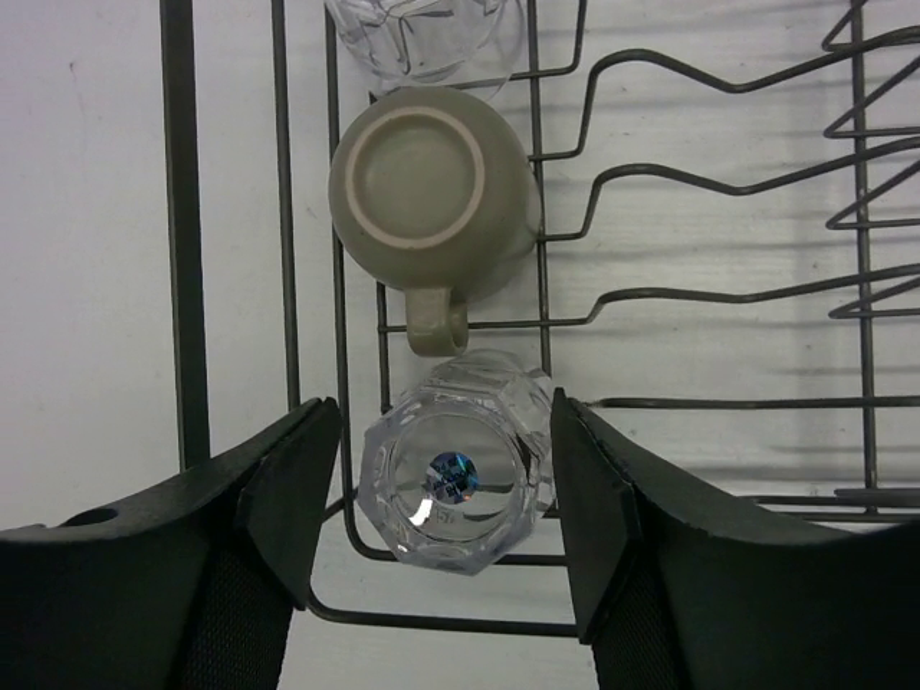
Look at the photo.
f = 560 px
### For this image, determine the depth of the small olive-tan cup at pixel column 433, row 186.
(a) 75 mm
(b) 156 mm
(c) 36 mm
(b) 156 mm

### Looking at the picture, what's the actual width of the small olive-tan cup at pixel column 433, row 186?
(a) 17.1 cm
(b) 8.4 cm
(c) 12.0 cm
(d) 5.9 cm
(d) 5.9 cm

